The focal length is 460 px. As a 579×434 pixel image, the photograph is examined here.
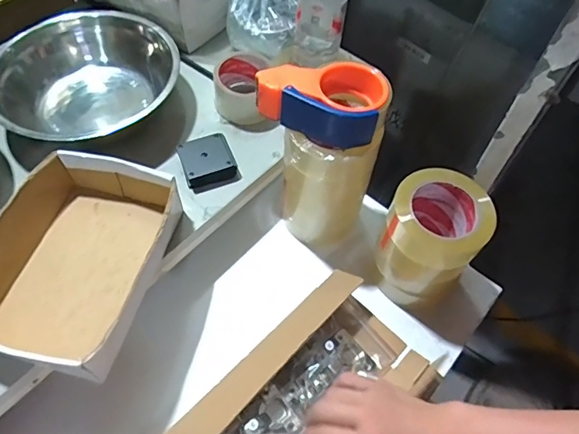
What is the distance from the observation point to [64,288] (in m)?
0.52

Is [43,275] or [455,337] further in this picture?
[455,337]

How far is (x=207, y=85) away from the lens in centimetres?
71.0

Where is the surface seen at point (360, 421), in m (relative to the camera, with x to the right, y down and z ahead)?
(0.065, 0.188, 0.423)

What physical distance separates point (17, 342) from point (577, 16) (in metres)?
0.69

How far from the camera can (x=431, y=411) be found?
0.44 m

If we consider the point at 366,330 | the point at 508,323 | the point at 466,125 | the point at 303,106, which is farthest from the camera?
the point at 508,323

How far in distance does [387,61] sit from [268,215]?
0.38 m

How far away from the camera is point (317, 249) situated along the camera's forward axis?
67.3 cm

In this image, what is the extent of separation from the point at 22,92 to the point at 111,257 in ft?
0.87

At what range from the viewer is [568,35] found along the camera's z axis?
0.51m

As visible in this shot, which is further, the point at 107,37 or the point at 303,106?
the point at 107,37

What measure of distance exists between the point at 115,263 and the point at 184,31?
1.258ft

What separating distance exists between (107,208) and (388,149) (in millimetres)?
561

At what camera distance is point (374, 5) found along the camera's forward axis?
2.623 feet

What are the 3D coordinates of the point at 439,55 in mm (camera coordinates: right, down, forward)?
(252, -272, 775)

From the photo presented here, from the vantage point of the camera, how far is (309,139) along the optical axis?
1.686 ft

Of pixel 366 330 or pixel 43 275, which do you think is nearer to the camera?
pixel 43 275

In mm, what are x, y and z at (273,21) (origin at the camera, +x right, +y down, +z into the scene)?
(-24, -291, 686)

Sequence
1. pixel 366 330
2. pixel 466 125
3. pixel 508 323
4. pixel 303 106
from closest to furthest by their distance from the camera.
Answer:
pixel 303 106 → pixel 366 330 → pixel 466 125 → pixel 508 323

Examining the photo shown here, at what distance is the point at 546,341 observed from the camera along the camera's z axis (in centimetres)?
123.7

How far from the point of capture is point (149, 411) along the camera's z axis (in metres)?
0.54

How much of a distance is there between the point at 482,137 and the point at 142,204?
59.9 centimetres
